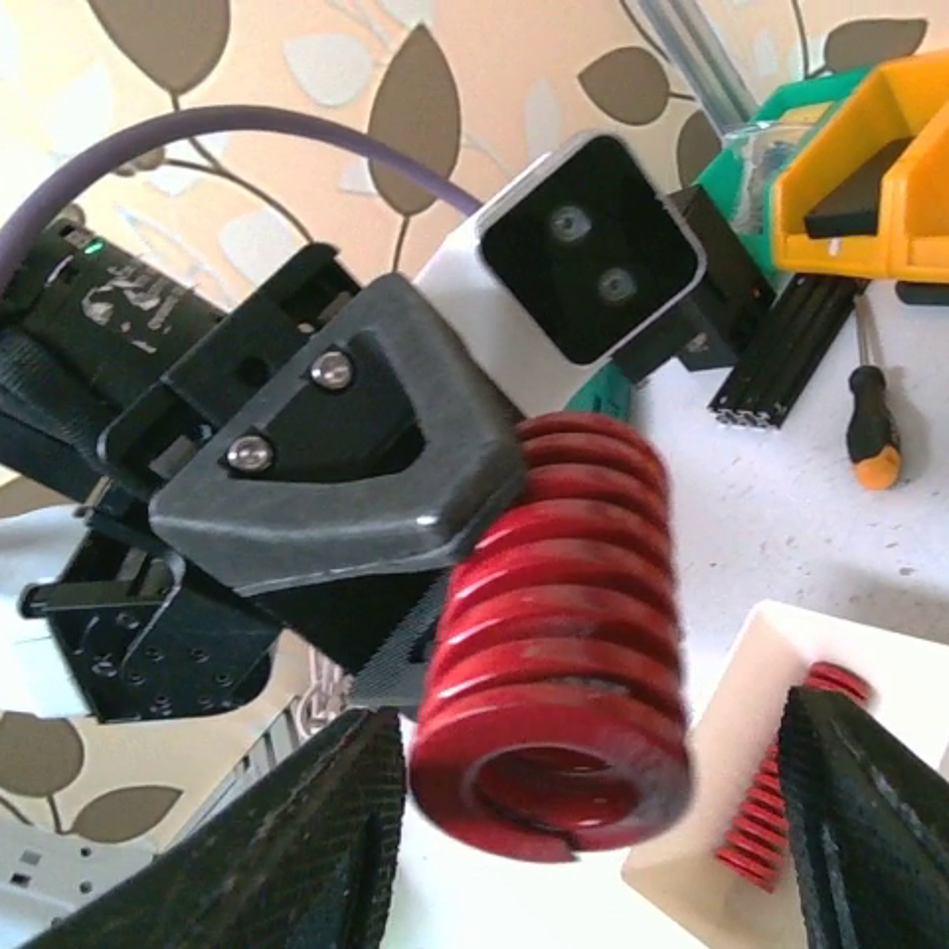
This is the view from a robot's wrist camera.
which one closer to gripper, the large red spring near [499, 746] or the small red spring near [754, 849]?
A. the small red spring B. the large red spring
B

